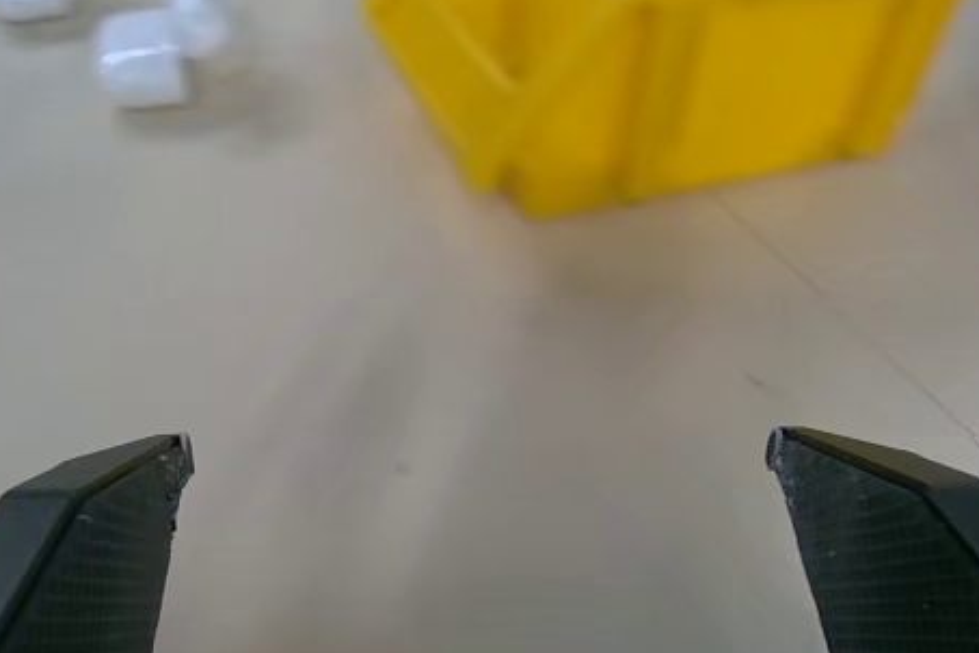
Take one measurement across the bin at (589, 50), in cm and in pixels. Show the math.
Real size ≈ 18.7 cm
Endpoints: (385, 50), (936, 50)
Size in pixels = 936 - 385 = 551 px
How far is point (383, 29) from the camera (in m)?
0.31
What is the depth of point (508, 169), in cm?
26.8
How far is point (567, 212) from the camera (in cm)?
27.9
